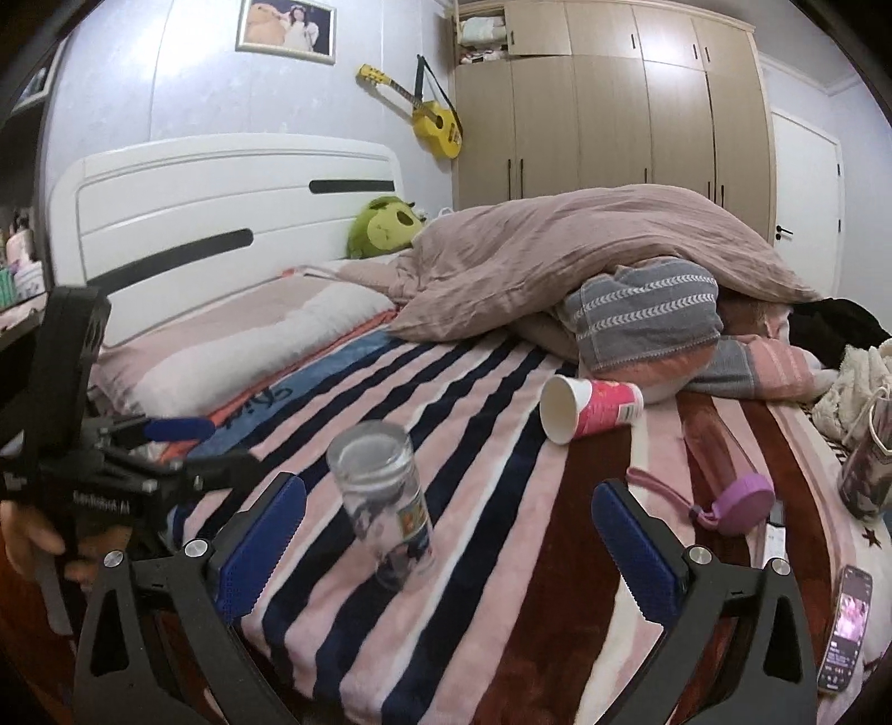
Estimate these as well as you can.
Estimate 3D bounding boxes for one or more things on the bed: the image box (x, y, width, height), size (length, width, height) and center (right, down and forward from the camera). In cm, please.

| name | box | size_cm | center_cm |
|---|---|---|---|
| clear plastic cup | [327, 421, 107, 169] | [5.9, 5.4, 12.9] | [-4.3, 11.6, 23.6] |

